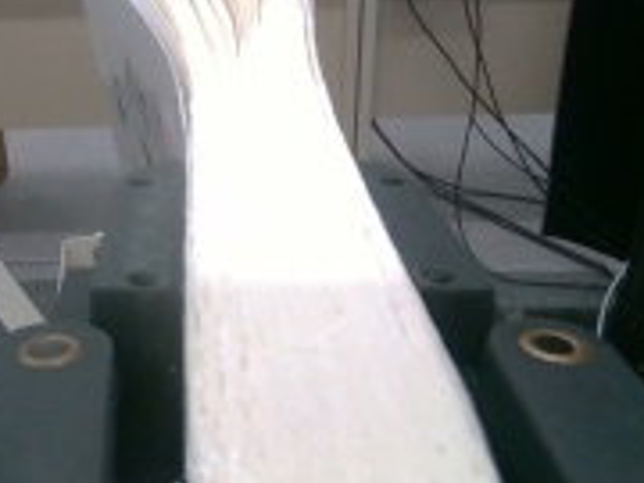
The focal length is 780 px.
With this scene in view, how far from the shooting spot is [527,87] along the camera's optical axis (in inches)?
60.40

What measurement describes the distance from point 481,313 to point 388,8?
1.409 meters

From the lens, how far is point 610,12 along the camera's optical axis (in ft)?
3.956

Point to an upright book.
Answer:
[327,334]

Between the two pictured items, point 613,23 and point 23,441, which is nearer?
point 23,441

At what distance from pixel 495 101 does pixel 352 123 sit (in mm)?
272

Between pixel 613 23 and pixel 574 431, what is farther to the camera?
pixel 613 23

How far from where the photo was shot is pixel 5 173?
192.4cm

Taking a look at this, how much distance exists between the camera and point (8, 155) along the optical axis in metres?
2.029

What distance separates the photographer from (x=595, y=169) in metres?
1.379

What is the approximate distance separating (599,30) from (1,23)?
99.8cm

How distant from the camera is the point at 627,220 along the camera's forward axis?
142.5 centimetres

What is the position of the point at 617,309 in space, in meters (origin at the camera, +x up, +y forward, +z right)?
(-0.112, 1.451, 0.496)

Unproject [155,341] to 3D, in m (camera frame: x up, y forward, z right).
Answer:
(-0.010, 0.078, -0.017)

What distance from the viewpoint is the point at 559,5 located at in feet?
4.752

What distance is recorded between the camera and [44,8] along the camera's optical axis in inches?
51.84

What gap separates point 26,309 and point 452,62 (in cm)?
130.6
